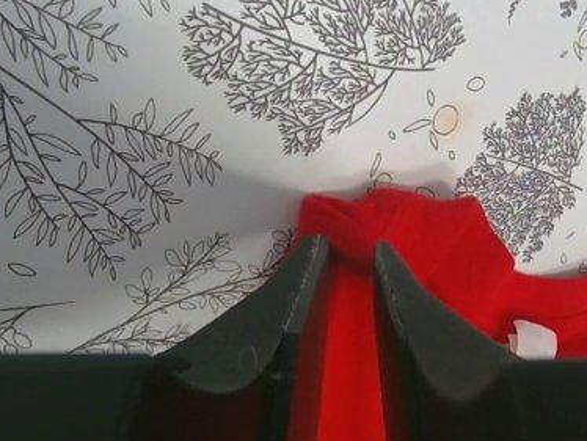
- Distance between pixel (550, 223) and pixel (72, 124) please
Answer in inches. Number only.
= 6.3
- Distance between pixel (239, 413) and pixel (295, 287) please
Answer in inches. Number only.
= 2.5
- Distance between pixel (545, 233) and pixel (377, 88) please
Answer in inches. Number only.
= 3.8
